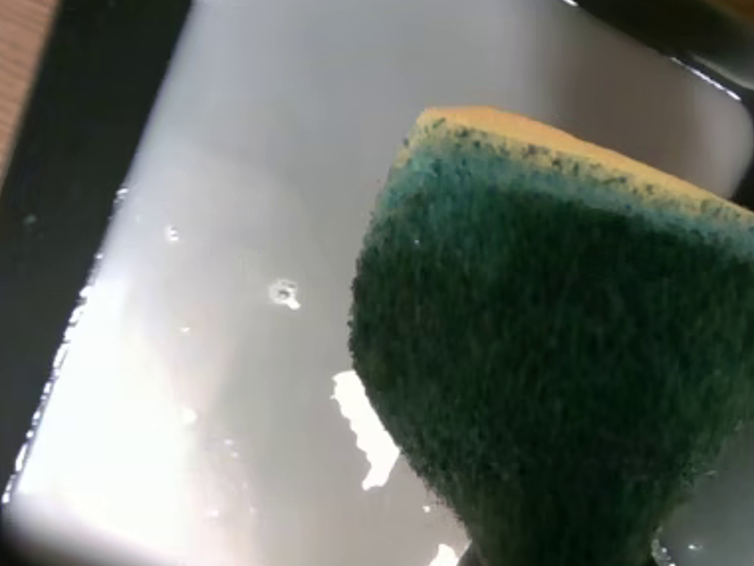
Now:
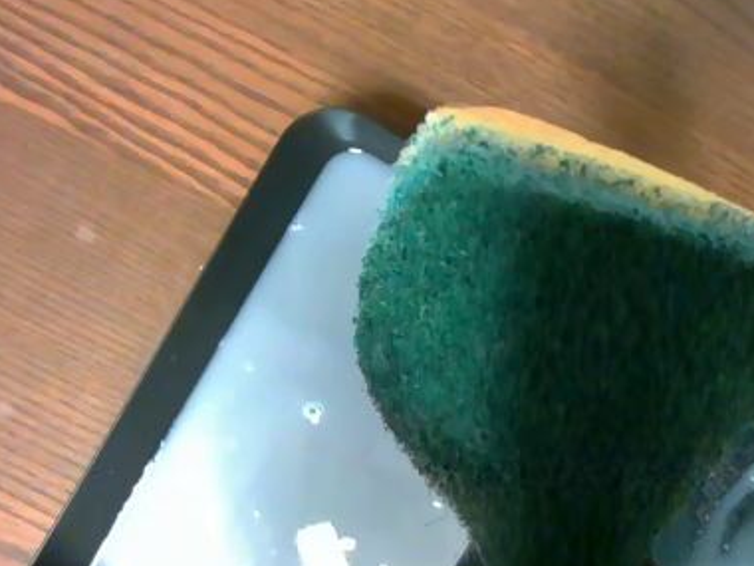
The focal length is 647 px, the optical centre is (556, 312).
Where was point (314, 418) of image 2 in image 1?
[289, 302]
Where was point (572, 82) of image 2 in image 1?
out of view
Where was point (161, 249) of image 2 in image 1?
out of view
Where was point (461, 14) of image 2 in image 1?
out of view
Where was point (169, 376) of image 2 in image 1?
[38, 251]
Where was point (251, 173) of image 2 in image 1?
out of view
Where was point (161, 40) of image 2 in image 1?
out of view
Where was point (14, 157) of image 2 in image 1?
out of view
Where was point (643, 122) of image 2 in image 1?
out of view
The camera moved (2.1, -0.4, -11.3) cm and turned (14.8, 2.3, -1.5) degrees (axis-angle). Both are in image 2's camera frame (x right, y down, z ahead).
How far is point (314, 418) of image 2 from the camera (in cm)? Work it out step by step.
In image 1: (289, 302)
Lens distortion: small
With the camera's turn undone = (289, 302) rotated by (-14.8, -2.3, 1.5) degrees = (248, 466)
Parallax in x = 248 − 314 = -66 px
Pixels from centre = 248 − 556 = -308 px
Depth = (focal length × move right − pixels from centre × move ahead) / parallax = (647 × 2.1 − (-308) × (-11.3)) / (-66) = (1358.7 − 3480.4) / (-66) = -2121.7 / (-66) = 32.1 cm
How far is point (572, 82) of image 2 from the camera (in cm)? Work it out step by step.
In image 1: out of view, so can't triangulate
Estimated depth ≈ 32.4 cm
